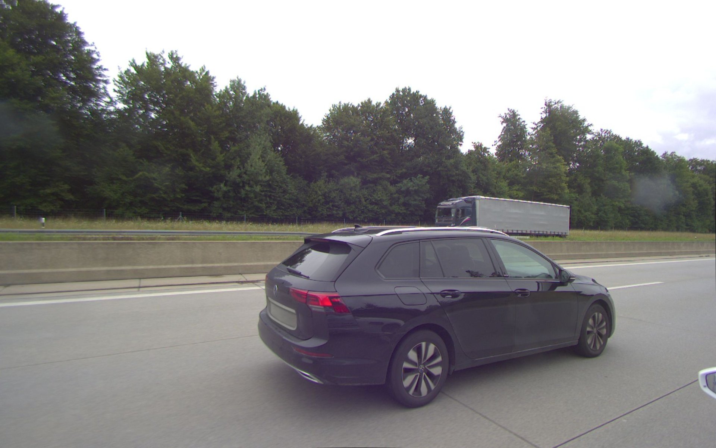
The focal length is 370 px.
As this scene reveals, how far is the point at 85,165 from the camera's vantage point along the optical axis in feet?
147

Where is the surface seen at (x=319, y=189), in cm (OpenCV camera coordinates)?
(-566, -492, 4996)

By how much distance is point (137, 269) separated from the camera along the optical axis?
9.25 metres

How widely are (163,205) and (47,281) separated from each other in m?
34.5

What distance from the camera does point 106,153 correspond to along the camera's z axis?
39.5 m

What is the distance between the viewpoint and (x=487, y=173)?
6837 cm

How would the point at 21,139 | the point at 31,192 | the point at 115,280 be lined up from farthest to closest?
the point at 31,192 > the point at 21,139 > the point at 115,280

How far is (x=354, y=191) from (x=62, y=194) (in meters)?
33.1

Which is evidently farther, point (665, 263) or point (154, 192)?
point (154, 192)

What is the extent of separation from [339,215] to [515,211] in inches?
1040

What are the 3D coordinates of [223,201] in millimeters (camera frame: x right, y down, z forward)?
(-16253, -2890, 43359)

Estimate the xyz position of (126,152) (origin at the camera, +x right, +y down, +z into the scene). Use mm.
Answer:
(-25557, -7755, 40066)

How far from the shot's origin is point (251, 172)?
141ft

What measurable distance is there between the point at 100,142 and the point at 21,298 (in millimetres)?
41781

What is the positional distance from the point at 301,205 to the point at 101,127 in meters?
24.1

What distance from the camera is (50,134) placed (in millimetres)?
34217

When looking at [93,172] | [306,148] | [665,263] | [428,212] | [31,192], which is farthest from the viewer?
[428,212]

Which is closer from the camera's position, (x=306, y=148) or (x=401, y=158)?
(x=306, y=148)

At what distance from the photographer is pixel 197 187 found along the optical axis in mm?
44356

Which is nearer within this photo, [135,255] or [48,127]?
[135,255]

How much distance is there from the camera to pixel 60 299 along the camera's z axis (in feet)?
21.8

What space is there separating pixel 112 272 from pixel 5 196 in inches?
1480

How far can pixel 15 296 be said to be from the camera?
685 centimetres
